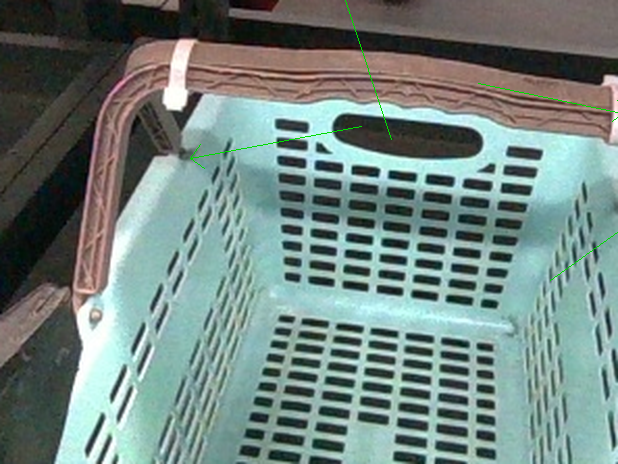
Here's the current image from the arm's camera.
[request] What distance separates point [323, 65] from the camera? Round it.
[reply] Roughly 0.36 m
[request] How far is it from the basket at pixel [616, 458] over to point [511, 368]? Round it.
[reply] Roughly 0.22 m
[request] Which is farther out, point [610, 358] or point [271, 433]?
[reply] Point [271, 433]
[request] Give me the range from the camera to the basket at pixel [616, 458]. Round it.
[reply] Roughly 0.41 m
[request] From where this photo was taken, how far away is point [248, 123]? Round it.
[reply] Roughly 0.58 m
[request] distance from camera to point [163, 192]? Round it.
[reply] Roughly 0.46 m
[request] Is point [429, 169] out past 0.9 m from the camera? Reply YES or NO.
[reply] NO
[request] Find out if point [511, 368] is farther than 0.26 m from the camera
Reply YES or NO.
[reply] YES
